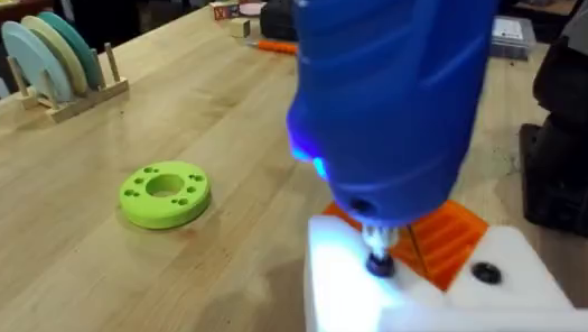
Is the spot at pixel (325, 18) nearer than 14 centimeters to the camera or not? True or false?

True.

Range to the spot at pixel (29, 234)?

38.2 centimeters.

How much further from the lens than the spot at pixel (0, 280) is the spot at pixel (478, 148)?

18.4 centimeters.

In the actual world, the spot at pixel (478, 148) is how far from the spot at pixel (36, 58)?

57.0 centimeters.

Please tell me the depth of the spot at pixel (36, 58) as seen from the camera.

50.7 centimeters.

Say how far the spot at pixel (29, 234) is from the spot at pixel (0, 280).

5.3 centimeters.

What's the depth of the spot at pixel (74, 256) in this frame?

36.4 centimeters.

